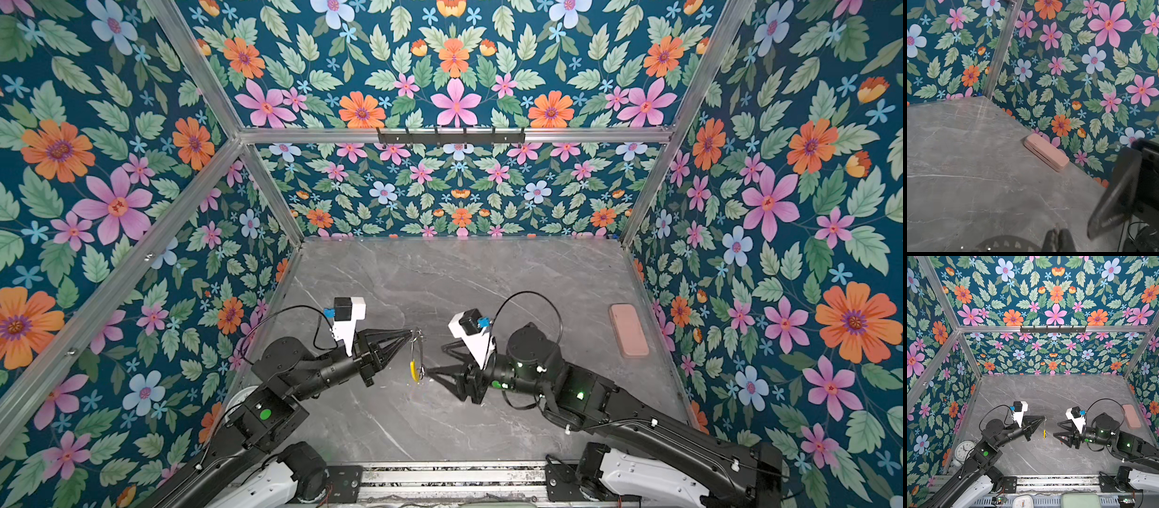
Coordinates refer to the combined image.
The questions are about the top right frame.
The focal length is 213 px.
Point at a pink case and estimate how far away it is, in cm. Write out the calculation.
Position in the image: (1046, 152)
Endpoints: (1027, 136), (1065, 166)
Apparent size = √((1065 − 1027)² + (166 − 136)²) = 48 px
Actual size ≈ 16.6 cm
Depth = focal length × actual size ÷ apparent size = 213 × 16.6 ÷ 48 = 73.7 cm
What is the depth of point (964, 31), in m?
0.723
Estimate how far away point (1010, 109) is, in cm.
95.2
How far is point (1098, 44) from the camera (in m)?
0.739
